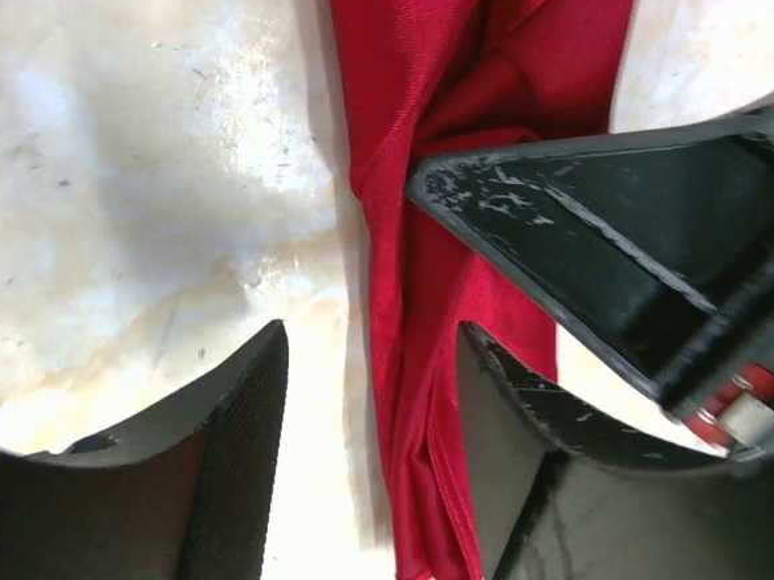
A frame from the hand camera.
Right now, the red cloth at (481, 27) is 89 millimeters from the gripper tips.
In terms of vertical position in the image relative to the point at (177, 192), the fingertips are further down.
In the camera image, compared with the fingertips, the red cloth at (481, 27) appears higher.
